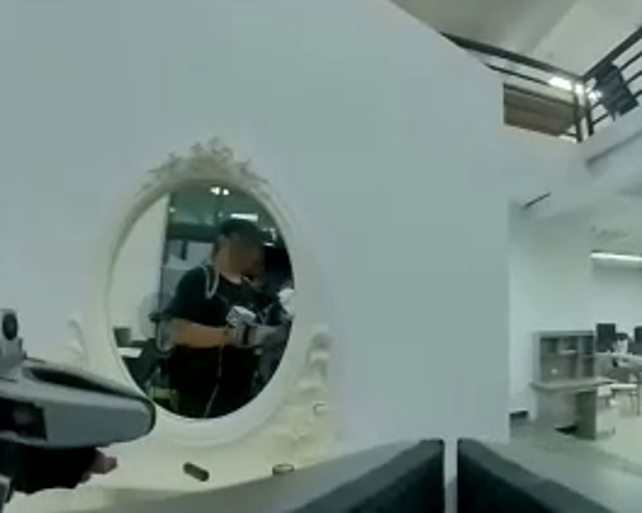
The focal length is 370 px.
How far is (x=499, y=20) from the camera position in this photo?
4.19 metres

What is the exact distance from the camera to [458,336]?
0.93 metres

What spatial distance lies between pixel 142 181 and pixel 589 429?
14.709 ft

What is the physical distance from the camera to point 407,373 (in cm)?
90.7

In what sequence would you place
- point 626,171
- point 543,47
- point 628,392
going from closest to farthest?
1. point 626,171
2. point 628,392
3. point 543,47

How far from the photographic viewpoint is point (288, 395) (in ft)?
2.85

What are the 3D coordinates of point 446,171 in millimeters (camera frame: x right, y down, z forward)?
(350, -252, 1004)

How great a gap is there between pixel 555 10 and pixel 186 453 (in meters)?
5.22

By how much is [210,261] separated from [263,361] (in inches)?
10.86

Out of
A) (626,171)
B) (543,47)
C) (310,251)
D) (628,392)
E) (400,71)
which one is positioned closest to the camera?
(310,251)

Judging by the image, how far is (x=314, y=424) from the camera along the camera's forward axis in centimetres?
85.9

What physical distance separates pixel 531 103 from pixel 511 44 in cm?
221.1

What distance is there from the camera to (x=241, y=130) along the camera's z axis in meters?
0.95

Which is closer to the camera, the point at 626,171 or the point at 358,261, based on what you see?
the point at 358,261

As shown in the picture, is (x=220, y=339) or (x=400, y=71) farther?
(x=400, y=71)

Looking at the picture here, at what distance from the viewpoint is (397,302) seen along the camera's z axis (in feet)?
3.05

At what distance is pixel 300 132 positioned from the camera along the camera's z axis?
970 mm

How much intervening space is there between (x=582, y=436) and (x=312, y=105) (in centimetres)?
435.3

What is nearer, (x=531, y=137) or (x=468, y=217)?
(x=468, y=217)

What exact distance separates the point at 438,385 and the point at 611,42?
218.02 inches

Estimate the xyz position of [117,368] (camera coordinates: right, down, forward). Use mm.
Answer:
(-497, 256, 874)

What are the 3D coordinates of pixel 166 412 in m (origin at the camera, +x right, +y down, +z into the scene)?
(-0.385, 0.362, 0.873)

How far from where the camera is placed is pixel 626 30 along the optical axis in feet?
10.77
